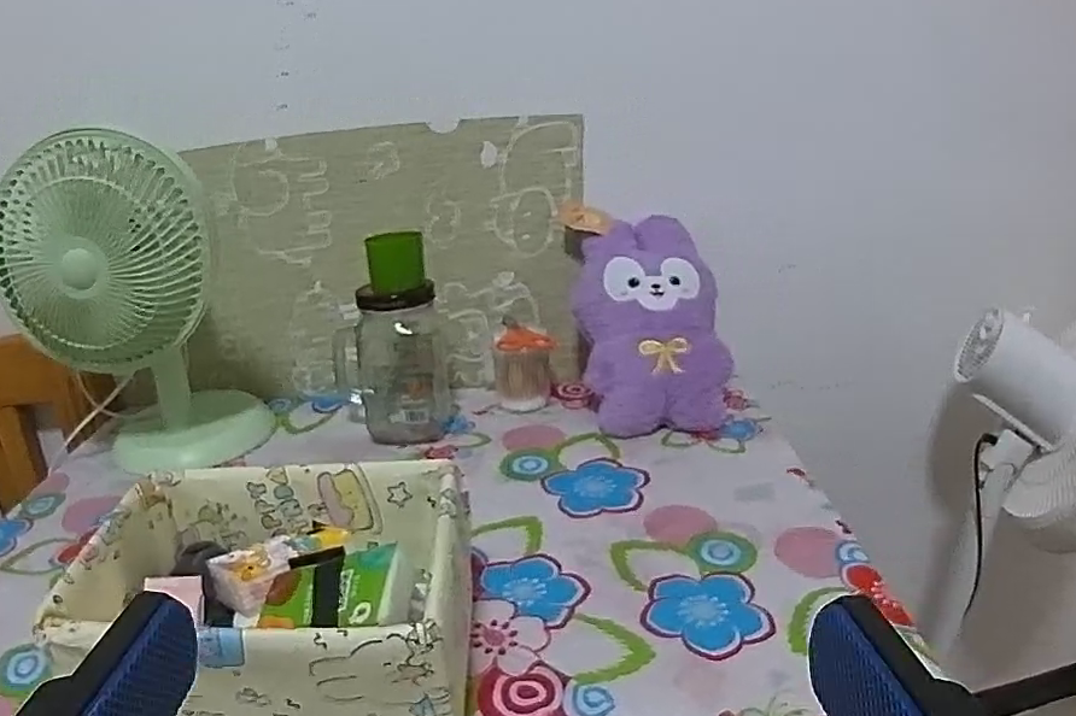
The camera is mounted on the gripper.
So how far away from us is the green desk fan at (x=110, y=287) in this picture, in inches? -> 21.3 inches.
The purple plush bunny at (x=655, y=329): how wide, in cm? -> 12.3 centimeters.
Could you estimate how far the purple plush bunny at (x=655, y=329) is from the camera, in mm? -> 657 millimeters.
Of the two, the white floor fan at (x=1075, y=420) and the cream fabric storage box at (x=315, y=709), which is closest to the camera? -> The cream fabric storage box.
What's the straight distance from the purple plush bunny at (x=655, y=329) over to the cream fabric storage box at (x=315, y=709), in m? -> 0.465 meters.
